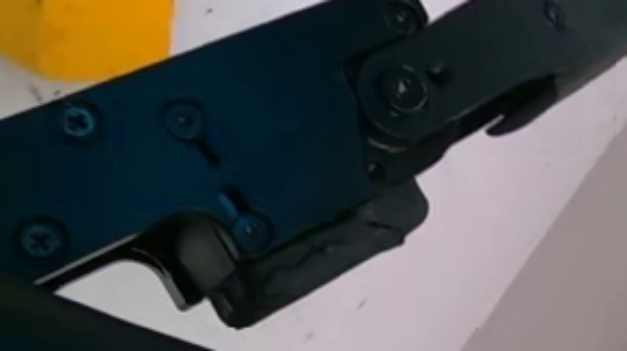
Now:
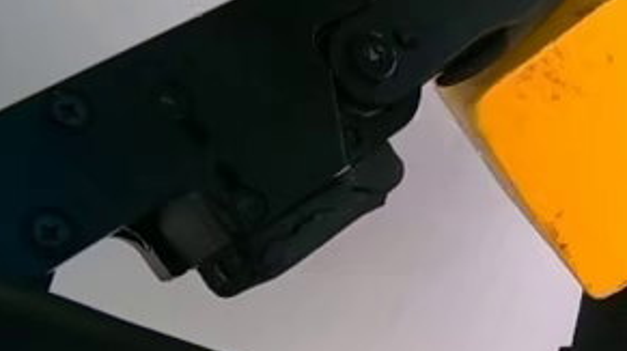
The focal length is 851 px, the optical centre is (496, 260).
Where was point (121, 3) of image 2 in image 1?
out of view
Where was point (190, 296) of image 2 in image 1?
hidden
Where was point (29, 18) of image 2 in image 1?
out of view
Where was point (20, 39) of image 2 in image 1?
out of view
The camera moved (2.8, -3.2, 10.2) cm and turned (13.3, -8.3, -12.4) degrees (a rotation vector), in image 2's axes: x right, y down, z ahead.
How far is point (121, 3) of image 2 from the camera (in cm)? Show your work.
Same point in image 1: out of view, so can't triangulate
Depth by eye ≈ 22.3 cm
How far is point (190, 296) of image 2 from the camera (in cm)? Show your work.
Same point in image 1: hidden, so can't triangulate
Depth by eye ≈ 28.4 cm
